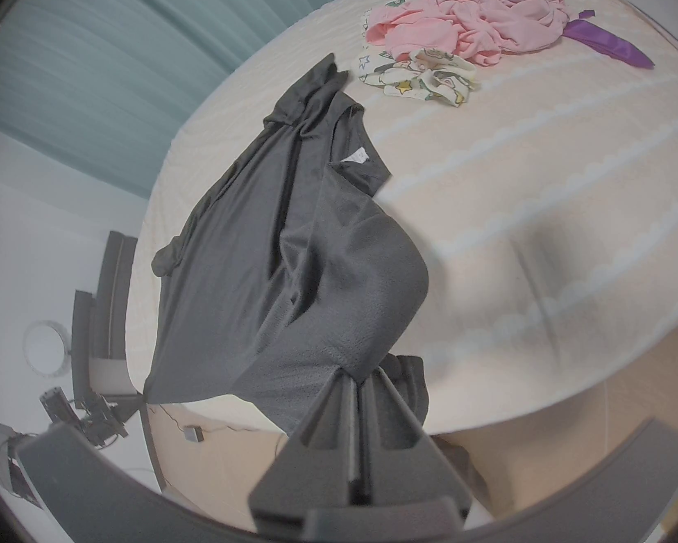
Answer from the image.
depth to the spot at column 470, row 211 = 15.5 centimeters
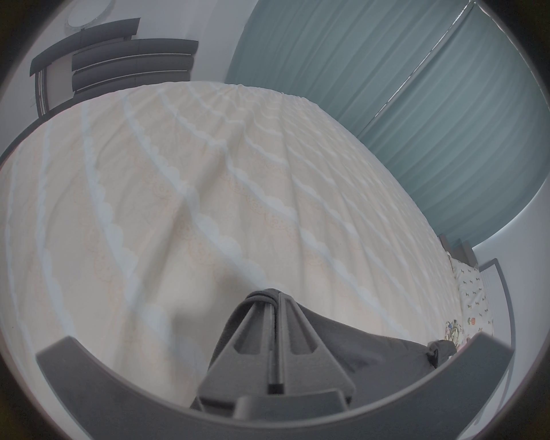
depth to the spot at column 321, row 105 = 107.1 centimeters
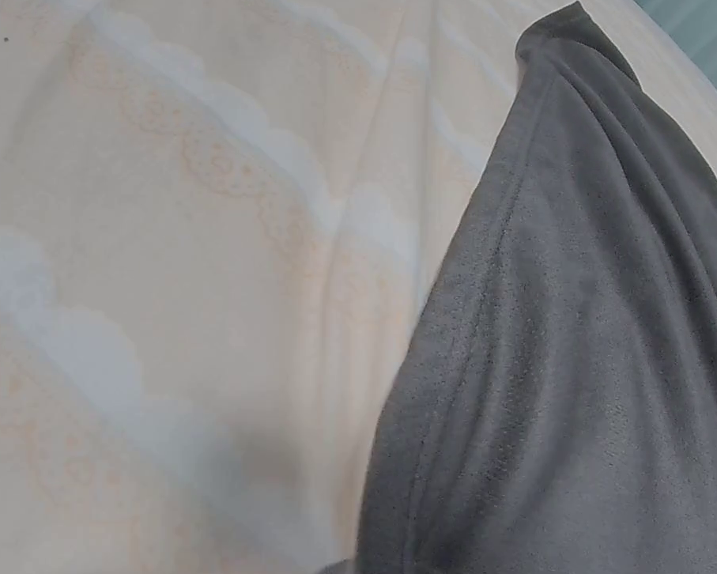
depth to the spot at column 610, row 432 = 10.7 centimeters
